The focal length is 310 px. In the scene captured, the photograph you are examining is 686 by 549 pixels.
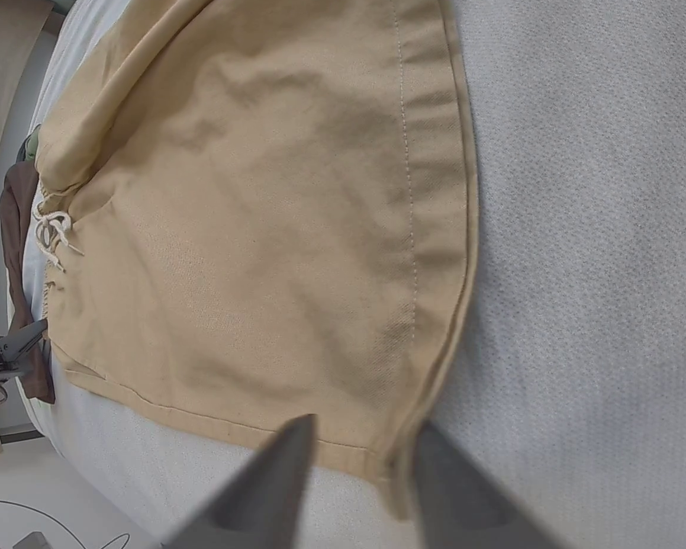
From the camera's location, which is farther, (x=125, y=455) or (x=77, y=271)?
(x=77, y=271)

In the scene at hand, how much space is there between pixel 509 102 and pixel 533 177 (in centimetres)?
2.8

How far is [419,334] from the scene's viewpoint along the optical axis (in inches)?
4.02

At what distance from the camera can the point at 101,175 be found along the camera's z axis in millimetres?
219

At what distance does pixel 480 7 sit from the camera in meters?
0.09

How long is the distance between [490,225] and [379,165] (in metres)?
0.05

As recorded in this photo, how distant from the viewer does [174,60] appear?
14.7cm

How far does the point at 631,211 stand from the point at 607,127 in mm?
28

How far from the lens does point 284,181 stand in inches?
5.27

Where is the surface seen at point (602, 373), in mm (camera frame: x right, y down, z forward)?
(79, 31, 73)

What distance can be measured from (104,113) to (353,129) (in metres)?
0.19

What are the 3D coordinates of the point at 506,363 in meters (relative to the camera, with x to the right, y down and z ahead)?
(0.052, 0.029, 0.089)

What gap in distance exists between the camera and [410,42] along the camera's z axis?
0.333 ft

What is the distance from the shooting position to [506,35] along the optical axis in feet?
0.28

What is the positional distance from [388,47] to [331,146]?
4.9 cm

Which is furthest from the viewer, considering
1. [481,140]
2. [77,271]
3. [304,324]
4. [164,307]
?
[77,271]

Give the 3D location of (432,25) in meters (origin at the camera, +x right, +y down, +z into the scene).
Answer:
(0.035, -0.098, 0.096)

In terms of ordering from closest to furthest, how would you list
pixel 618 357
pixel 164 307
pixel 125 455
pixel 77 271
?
pixel 618 357 → pixel 164 307 → pixel 125 455 → pixel 77 271

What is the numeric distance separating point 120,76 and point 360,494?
26.6 cm

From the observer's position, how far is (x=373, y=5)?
0.343 ft

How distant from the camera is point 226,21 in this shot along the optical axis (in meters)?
0.13

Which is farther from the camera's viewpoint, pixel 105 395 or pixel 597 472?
pixel 105 395

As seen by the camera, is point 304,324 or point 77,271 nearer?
point 304,324
